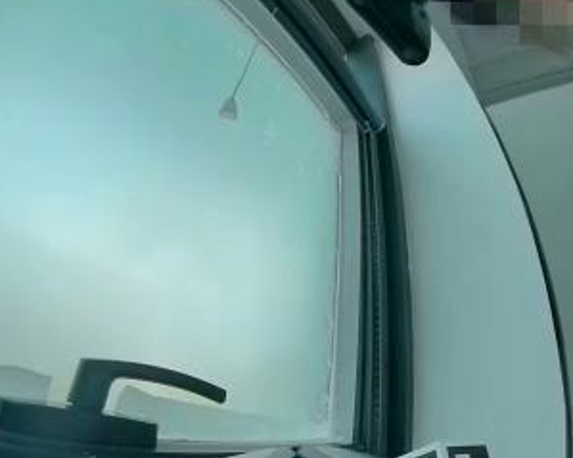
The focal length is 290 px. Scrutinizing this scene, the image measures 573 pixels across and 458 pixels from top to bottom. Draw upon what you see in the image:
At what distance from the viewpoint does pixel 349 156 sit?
706 mm

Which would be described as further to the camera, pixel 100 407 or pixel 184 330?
pixel 184 330

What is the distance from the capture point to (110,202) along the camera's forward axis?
0.255 m

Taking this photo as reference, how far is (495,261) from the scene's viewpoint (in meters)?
0.480

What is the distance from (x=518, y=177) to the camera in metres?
0.544

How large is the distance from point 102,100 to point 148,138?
0.208 ft

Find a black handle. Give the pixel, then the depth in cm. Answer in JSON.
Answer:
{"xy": [94, 382], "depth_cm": 16.2}

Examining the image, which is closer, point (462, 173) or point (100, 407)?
point (100, 407)

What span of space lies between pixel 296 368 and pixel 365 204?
38.8 centimetres

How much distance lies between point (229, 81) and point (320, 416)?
21.45 inches

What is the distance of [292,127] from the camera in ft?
1.844

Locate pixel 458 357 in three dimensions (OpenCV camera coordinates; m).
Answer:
(0.302, 0.207, 0.422)

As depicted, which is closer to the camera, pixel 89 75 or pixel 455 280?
pixel 89 75

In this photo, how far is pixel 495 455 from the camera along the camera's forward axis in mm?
292

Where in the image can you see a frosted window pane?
(50, 167)

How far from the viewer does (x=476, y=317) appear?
0.444m

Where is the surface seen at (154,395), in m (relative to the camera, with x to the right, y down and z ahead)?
(-0.122, 0.144, 0.218)

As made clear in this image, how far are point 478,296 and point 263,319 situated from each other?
39.5 centimetres

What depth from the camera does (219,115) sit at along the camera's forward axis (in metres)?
0.412
